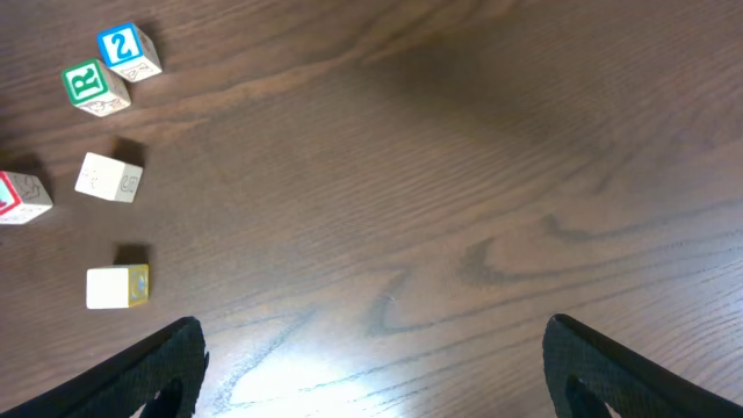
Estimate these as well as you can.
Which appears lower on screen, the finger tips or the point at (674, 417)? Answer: The point at (674, 417).
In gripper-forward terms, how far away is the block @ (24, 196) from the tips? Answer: 19.0 cm.
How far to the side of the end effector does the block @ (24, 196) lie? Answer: Left 26.4 cm.
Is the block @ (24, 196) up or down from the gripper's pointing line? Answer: Down.
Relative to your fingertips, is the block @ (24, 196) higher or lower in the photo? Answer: Higher.
